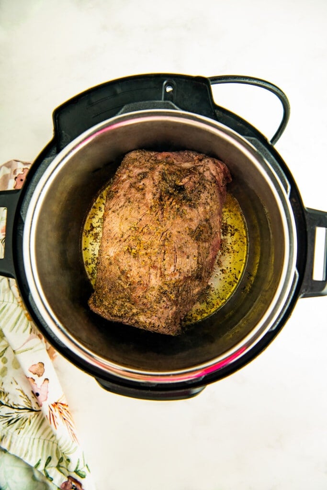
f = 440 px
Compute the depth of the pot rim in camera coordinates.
approx. 14.4 in

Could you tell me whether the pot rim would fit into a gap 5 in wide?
no

